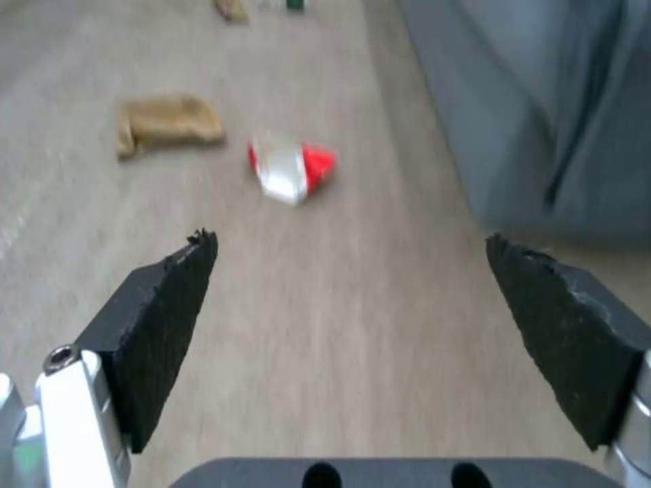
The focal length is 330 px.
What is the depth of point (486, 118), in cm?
51.9
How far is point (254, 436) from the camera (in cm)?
34.8
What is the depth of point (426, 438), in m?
0.362
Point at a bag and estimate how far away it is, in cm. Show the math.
Pixel: (166, 122)
Endpoints: (117, 130), (215, 113)
Size in pixels = √((215 - 117)² + (130 - 113)²) = 99 px
True size ≈ 16.3 cm
Distance from the camera = focal length · true size / size in pixels = 330 · 16.3 / 99 = 54.3 cm
